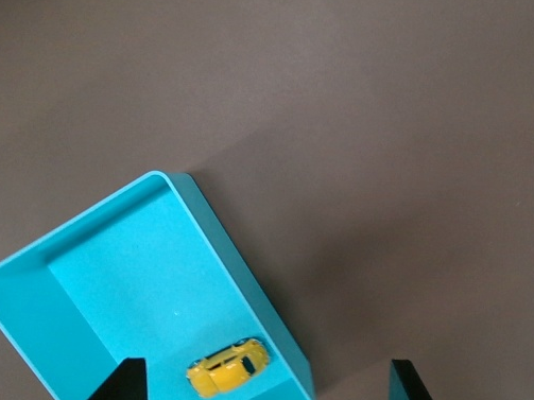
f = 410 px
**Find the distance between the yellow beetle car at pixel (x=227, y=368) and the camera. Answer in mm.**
496 mm

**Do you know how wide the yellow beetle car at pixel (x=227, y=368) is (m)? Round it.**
0.05 m

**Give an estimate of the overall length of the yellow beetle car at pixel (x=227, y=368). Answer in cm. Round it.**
10 cm

